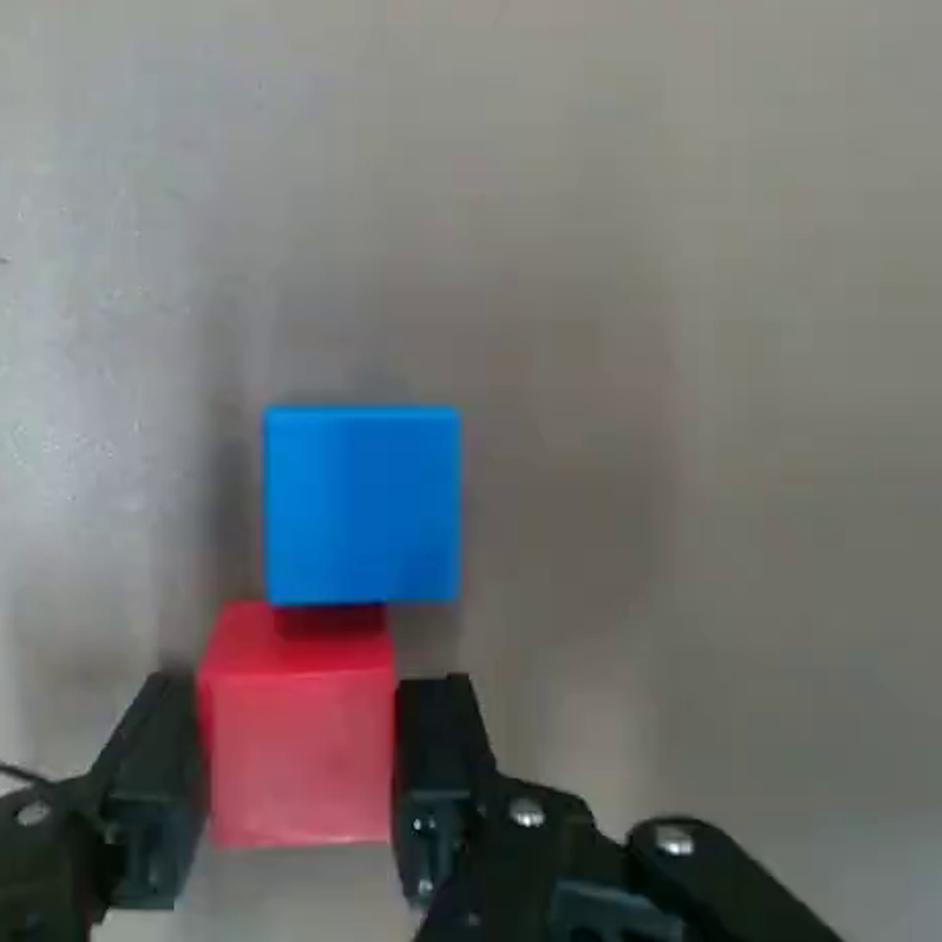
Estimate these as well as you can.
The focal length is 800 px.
Q1. Is the width of the blue magnetic block at <359, 502> above 6 cm? Reply YES or NO.
A1. NO

Q2. In three-dimensional space, how far apart are the blue magnetic block at <359, 502> and the tiny red magnetic block at <295, 748>?
A2. 4 cm

Q3. Depth to the blue magnetic block at <359, 502>, please.
A3. 14 cm

